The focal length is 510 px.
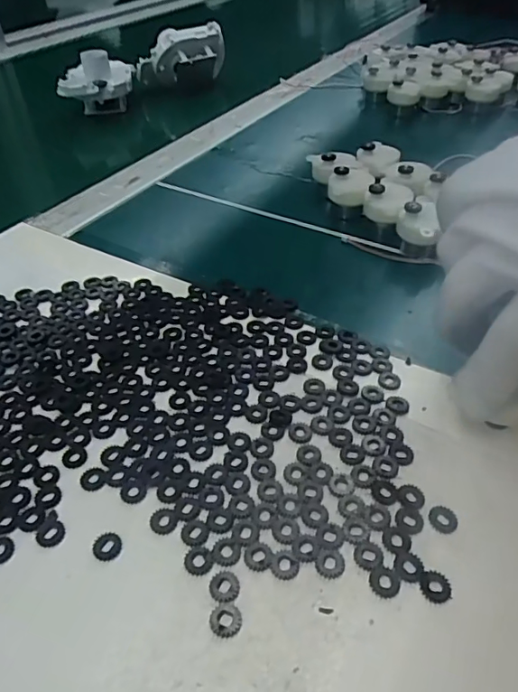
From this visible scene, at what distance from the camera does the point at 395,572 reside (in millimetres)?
184

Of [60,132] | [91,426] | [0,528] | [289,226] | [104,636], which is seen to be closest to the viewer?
[104,636]

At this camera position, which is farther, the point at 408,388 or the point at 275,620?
the point at 408,388

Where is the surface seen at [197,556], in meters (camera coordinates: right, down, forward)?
(-0.023, 0.079, 0.191)

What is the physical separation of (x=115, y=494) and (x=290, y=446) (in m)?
0.076

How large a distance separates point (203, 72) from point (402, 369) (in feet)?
1.546

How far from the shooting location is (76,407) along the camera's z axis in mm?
243

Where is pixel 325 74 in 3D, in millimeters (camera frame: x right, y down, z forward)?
(79, -325, 612)

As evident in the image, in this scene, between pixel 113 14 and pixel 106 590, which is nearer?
pixel 106 590

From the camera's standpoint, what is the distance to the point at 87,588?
184 millimetres

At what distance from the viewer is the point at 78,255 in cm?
33.8

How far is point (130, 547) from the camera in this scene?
19.4 cm

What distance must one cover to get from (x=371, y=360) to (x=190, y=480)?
109 millimetres

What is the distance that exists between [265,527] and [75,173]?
80.7 centimetres

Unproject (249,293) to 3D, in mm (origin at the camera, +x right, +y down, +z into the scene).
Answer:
(-6, -32, 305)

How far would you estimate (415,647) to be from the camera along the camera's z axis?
0.168 meters

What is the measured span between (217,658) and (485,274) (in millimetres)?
164

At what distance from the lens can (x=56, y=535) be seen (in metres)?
0.197

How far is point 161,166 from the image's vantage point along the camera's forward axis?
16.89 inches

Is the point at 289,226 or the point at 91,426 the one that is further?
the point at 289,226

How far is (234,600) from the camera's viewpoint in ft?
0.589

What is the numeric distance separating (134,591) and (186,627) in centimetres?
2.3

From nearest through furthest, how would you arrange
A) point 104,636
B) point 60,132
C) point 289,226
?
point 104,636 → point 289,226 → point 60,132
